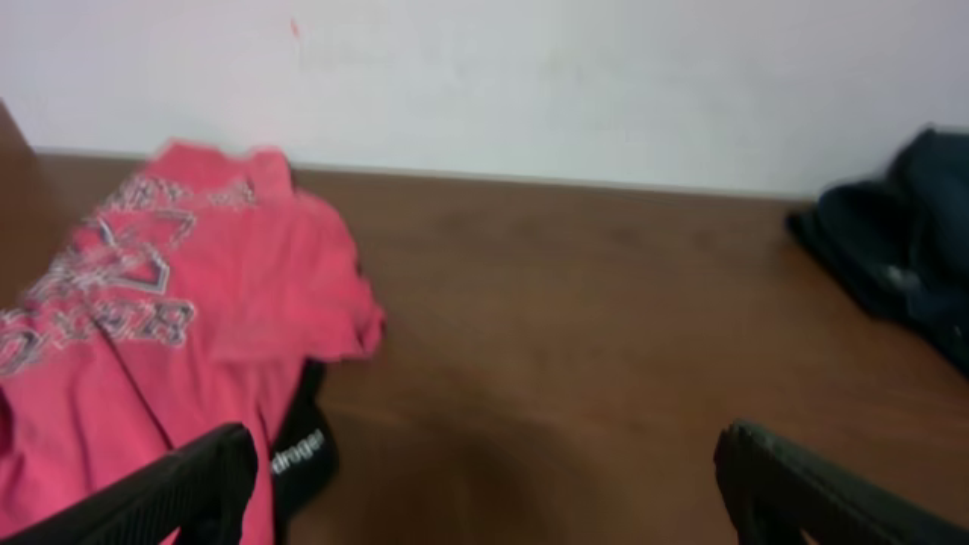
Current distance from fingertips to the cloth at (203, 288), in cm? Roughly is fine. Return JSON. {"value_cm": 39}
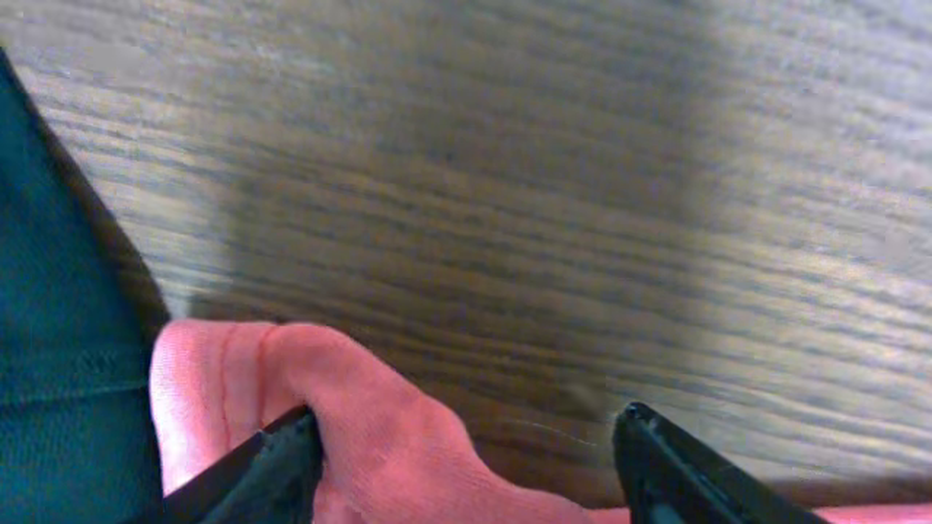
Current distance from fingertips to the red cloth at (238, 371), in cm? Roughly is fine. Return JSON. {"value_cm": 5}
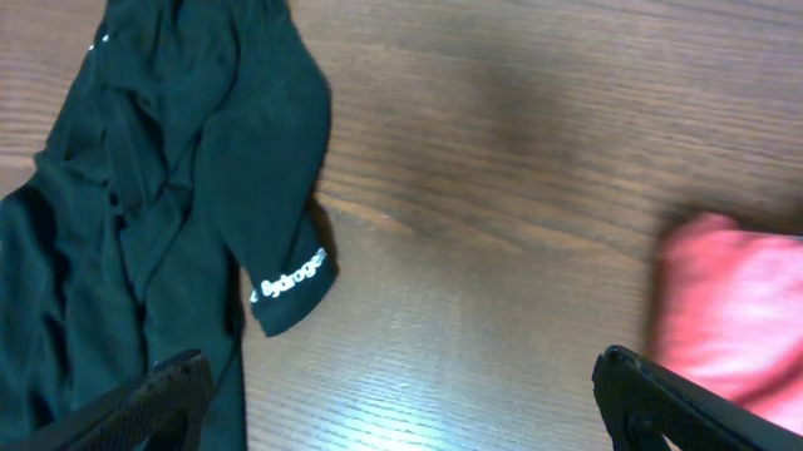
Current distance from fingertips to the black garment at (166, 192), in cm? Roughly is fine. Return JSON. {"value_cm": 26}
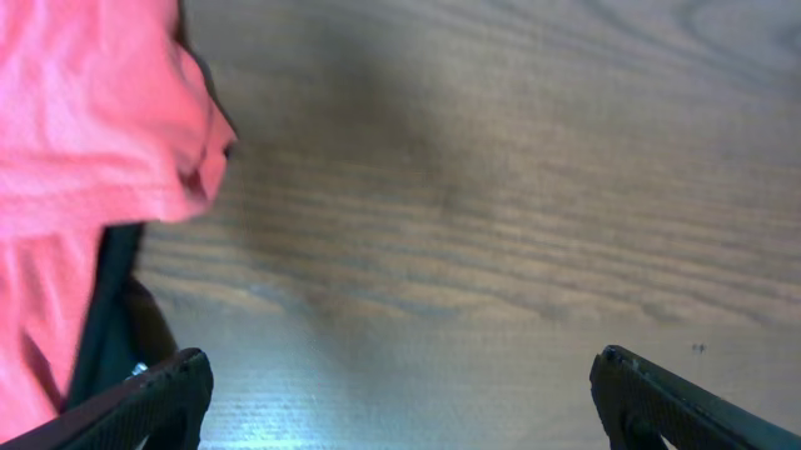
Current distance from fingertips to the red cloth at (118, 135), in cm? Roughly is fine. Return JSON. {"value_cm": 19}
